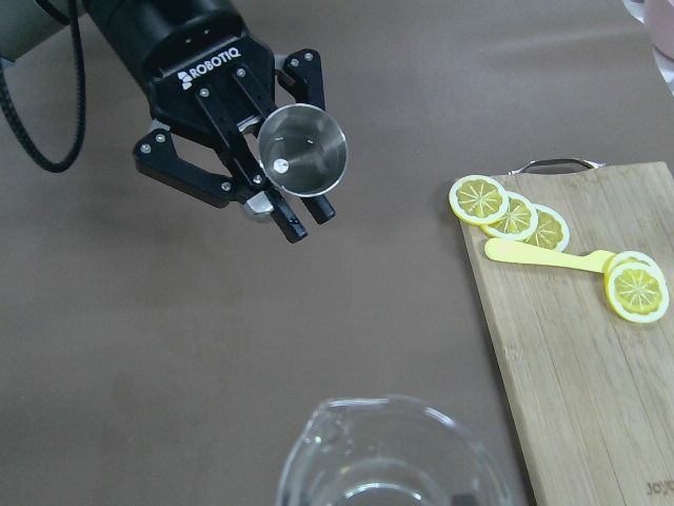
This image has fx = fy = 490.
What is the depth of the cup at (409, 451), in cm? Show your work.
Physical span ~ 16.1 cm
Endpoints: (291, 451), (487, 451)
Span in the image = 487 - 291 = 196 px
Distance from the camera = focal length * physical span / span in the image = 490 * 16.1 / 196 = 40.3 cm
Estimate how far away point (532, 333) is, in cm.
43.4
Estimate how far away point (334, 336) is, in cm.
43.9
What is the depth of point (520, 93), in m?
0.583
